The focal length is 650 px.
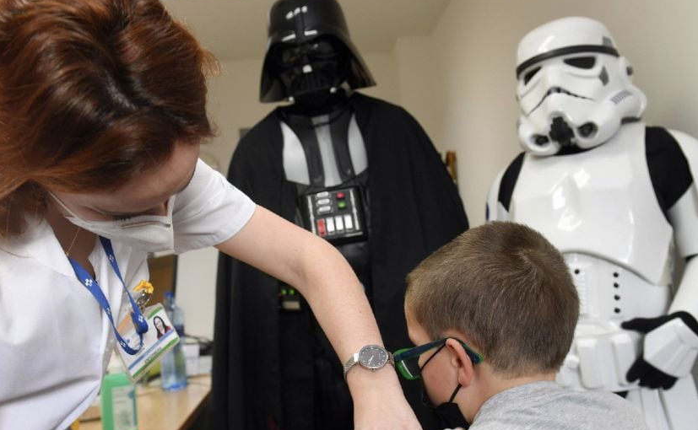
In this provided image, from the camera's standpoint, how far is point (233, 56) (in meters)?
5.42

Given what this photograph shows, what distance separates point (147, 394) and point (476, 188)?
2.37 meters

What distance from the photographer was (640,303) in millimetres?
1607

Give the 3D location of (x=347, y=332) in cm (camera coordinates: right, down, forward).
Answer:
(0, 18, 97)

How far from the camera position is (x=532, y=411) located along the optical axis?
0.95 metres

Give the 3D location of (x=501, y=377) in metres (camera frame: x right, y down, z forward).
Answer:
(0.25, 0.26, 1.06)

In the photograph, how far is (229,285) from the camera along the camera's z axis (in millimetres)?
2085

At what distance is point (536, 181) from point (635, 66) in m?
0.71

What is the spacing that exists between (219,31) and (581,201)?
3.79m

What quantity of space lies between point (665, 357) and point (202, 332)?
8.78 ft

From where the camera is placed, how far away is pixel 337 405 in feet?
6.55

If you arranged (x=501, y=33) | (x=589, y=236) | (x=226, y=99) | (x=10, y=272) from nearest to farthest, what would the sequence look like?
(x=10, y=272), (x=589, y=236), (x=501, y=33), (x=226, y=99)

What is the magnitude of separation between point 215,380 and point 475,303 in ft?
3.95

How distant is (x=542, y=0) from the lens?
294 centimetres

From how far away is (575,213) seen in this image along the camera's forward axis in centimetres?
167

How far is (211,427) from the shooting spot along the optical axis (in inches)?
80.0

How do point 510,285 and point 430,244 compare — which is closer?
point 510,285

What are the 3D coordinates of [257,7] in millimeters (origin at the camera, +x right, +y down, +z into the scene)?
(-620, -1397, 4392)

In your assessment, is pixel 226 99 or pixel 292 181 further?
pixel 226 99

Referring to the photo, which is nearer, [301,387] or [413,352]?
[413,352]

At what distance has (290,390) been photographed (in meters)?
1.99

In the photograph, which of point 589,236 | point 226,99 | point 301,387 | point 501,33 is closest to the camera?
point 589,236

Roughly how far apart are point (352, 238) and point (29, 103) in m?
1.44
